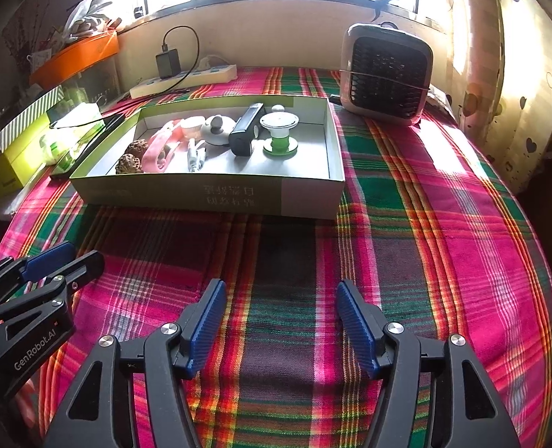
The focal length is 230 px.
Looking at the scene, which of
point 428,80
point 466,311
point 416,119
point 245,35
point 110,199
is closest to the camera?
point 466,311

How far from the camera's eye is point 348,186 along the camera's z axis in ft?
0.58

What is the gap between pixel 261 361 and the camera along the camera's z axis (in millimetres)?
100

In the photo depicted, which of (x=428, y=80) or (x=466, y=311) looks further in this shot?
(x=428, y=80)

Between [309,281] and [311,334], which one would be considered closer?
[311,334]

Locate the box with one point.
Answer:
(311, 197)

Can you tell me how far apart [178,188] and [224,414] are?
141 mm

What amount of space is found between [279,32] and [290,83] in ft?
0.65

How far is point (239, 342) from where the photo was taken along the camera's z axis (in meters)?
0.11

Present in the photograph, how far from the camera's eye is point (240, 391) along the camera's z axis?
89 millimetres

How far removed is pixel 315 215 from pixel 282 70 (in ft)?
1.49

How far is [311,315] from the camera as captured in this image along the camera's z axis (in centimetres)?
11.6

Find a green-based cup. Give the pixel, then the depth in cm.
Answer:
(280, 134), 19.1 cm

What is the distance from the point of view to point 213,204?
155 mm

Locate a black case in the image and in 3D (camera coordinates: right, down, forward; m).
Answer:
[246, 130], at (-0.026, -0.082, 0.187)

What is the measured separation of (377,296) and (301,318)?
4.7 cm

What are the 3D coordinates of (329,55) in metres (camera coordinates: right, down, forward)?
(0.130, -0.413, 0.432)

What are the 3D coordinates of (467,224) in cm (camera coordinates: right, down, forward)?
(17.2, 0.0, 15.2)

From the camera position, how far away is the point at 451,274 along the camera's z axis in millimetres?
124

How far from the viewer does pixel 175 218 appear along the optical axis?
0.528 feet

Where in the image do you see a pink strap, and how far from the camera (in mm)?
(159, 147), 184 mm

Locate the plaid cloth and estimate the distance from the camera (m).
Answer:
[429, 237], 0.145 m
